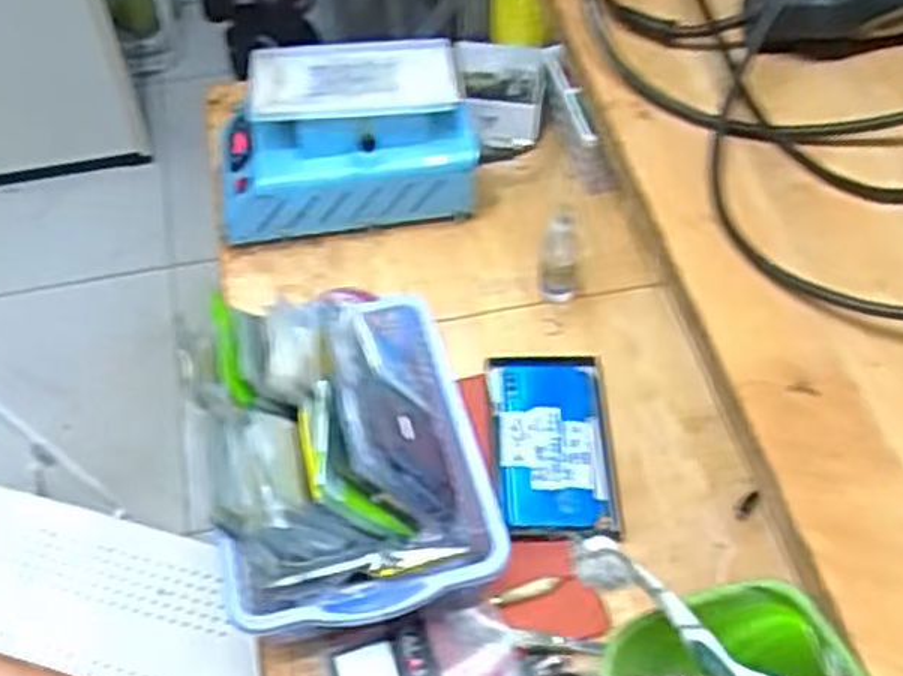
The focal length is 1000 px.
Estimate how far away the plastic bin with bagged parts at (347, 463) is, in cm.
77.1
